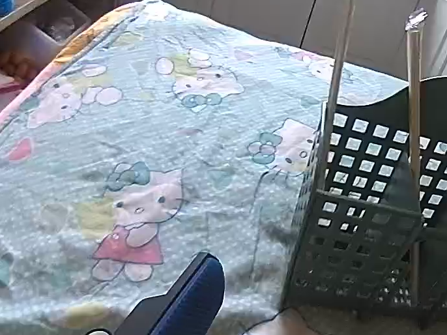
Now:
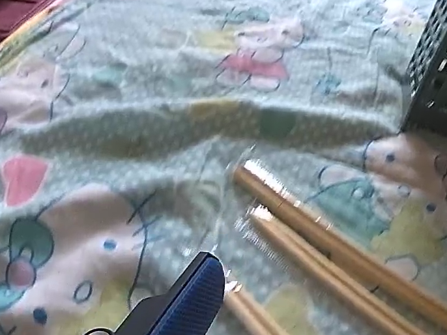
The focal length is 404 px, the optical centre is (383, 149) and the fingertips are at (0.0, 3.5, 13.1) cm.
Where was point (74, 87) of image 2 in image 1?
out of view
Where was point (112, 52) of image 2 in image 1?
[1, 239]
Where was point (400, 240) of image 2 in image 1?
out of view
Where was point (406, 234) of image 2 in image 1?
out of view
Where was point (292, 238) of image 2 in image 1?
out of view
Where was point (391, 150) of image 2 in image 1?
out of view
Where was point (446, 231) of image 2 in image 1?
out of view
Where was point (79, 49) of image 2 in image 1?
out of view
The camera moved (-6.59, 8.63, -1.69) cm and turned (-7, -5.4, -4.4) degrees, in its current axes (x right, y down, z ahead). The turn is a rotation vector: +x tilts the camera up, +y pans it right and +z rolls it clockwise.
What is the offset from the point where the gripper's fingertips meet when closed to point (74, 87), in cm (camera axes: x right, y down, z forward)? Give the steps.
Match in image 1: out of view, so can't triangulate
Estimated depth: about 19.2 cm
Right of the camera: about -19.0 cm
Down from the camera: about -3.9 cm
Offset = (right, down, depth) - fingertips = (-19.0, -3.9, 19.2) - (0.0, 3.5, 13.1) = (-19.0, -7.4, 6.1) cm
Between the fingers? no
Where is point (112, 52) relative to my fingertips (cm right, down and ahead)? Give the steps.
Match in image 1: (1, 239)
Lens distortion: too large to triangulate
Estimated depth: about 22.5 cm
Right of the camera: about -18.6 cm
Down from the camera: about -6.7 cm
Offset = (right, down, depth) - fingertips = (-18.6, -6.7, 22.5) - (0.0, 3.5, 13.1) = (-18.6, -10.2, 9.4) cm
Between the fingers? no
